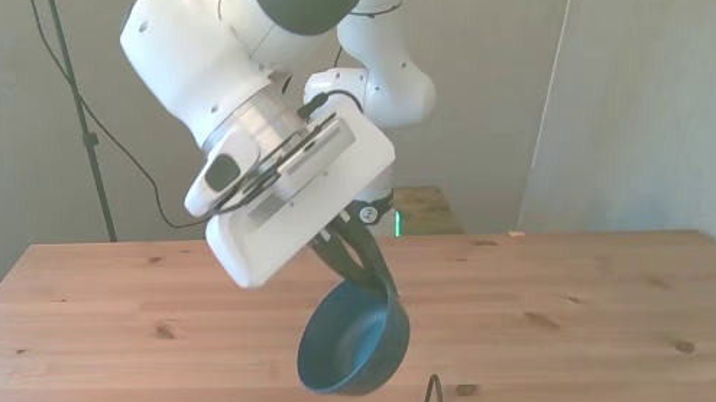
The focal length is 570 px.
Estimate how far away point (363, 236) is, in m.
0.535
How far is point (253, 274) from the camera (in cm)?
49.0
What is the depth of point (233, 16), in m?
0.503
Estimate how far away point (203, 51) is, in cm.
46.7
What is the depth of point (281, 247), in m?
0.500
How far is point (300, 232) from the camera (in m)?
0.507
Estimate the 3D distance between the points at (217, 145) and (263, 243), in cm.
9.3
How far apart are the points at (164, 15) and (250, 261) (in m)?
0.213
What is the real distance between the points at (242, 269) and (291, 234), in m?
0.056
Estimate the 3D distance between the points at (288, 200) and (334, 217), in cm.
5.0
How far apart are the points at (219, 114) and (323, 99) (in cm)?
11.8
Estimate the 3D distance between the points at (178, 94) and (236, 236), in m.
0.129
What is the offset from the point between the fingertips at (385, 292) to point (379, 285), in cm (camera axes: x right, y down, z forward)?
-0.8, -0.7, -1.4
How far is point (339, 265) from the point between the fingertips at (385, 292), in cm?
5.5
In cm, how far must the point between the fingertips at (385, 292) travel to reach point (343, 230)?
7.5
